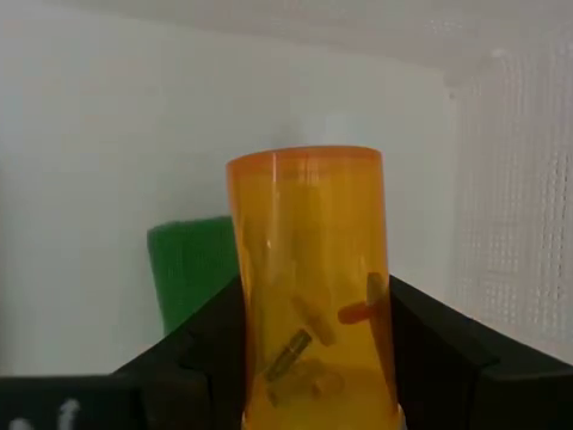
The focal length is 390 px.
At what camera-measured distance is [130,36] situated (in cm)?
18.1

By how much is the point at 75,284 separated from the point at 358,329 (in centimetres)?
14.7

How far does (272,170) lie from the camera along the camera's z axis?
0.266 ft

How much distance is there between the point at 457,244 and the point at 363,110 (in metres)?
0.090

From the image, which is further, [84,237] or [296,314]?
[84,237]

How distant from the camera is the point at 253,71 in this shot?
7.65 inches

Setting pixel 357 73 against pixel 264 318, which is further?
pixel 357 73

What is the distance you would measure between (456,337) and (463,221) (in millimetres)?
165

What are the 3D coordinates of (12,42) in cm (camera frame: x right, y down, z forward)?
(-12.6, -7.9, 17.3)

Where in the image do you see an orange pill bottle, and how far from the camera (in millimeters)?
(309, 281), 79 millimeters

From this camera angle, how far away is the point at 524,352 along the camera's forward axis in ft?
0.209

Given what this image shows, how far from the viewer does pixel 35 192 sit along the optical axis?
0.174 meters

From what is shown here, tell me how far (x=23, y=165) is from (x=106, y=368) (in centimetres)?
10.1

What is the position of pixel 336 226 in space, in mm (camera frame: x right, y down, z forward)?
(10, 2, 81)

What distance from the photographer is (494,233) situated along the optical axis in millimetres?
221

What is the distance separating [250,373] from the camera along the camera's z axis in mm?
81

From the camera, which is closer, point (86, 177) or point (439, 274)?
point (86, 177)

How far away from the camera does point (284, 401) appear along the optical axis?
0.078 m
